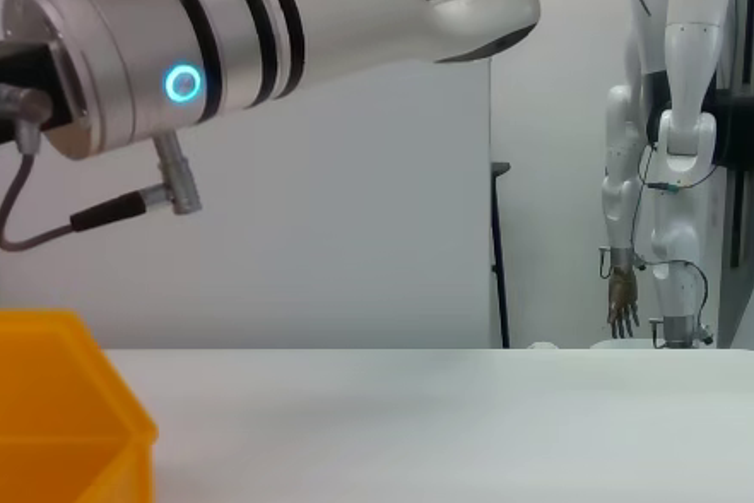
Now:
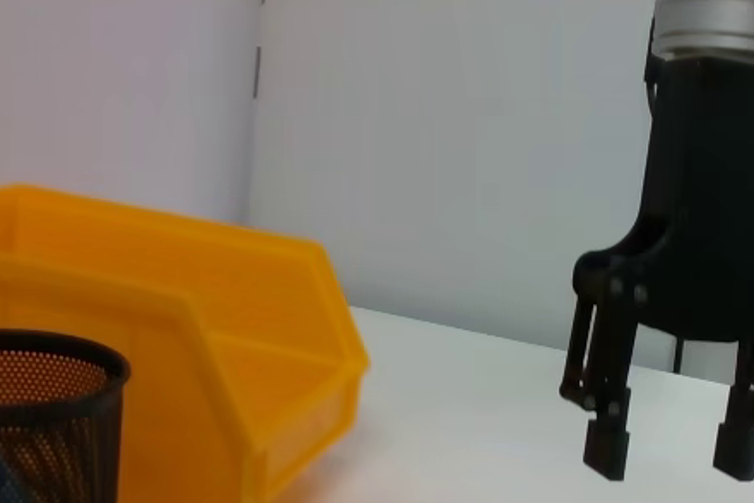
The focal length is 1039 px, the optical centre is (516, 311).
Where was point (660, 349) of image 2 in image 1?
[478, 326]
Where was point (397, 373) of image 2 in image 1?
[201, 419]
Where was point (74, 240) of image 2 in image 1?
out of view
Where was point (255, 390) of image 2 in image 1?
[30, 491]
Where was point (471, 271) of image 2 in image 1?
[263, 285]
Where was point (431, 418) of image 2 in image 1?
[246, 463]
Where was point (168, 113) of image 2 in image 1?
out of view
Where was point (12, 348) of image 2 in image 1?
out of view
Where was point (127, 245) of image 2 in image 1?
out of view
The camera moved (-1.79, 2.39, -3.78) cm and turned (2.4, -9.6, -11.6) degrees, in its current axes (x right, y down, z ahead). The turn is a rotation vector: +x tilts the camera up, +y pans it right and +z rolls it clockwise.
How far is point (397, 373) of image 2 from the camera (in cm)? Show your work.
In image 1: (201, 419)
Lens distortion: small
With the camera's turn undone = (201, 419) rotated by (-2.4, 9.6, 11.6) degrees = (363, 412)
Disparity in y = 412 - 373 = 39 px
Pixels from centre = 412 - 311 = 101 px
Depth = (focal length × move down - pixels from centre × move ahead) / disparity = (1039 × 2.39 - 101 × (-3.78)) / 39 = (2483.21 - (-381.78)) / 39 = 2864.99 / 39 = 73.5 cm
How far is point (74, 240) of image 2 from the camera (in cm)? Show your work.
In image 1: out of view, so can't triangulate
Depth by eye ≈ 57.7 cm
